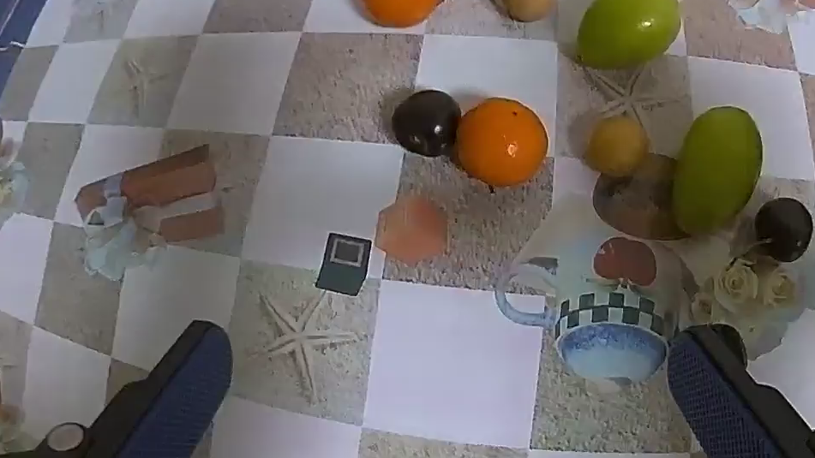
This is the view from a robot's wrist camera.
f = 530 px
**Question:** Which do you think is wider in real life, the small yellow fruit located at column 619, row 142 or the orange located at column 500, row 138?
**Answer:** the orange

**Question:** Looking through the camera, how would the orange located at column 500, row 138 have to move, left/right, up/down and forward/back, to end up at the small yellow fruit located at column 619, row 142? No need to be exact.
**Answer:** right by 5cm; down by 0cm; forward by 0cm

